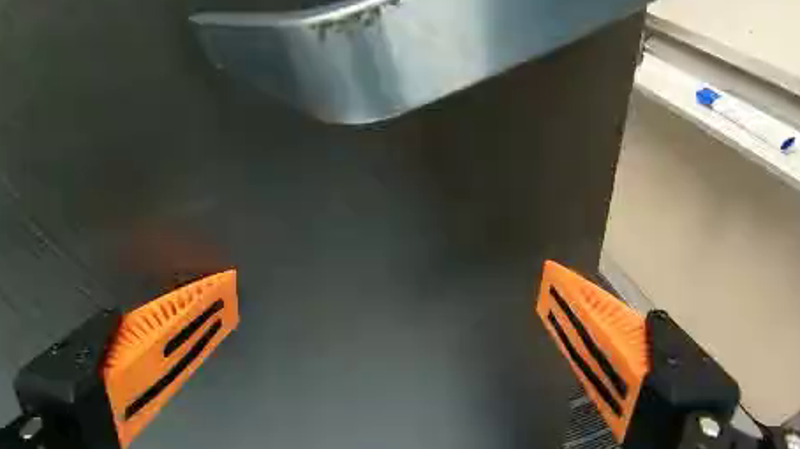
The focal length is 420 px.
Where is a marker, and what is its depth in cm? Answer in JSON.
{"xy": [735, 111], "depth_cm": 49.0}
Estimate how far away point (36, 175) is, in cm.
13.0
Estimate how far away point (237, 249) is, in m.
0.17
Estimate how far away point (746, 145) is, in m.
0.46
